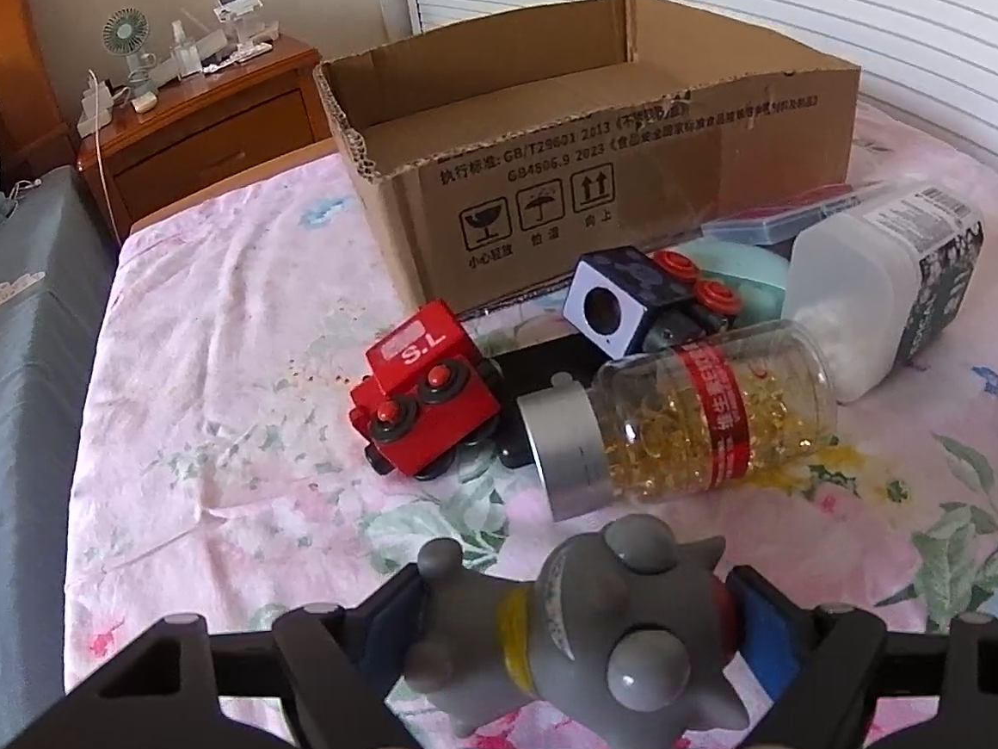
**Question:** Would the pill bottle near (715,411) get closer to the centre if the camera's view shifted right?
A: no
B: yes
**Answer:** B

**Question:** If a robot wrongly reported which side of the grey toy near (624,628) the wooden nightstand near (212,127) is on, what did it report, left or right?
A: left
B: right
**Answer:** B

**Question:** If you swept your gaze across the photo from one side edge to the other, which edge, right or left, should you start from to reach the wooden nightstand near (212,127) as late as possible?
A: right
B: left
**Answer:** A

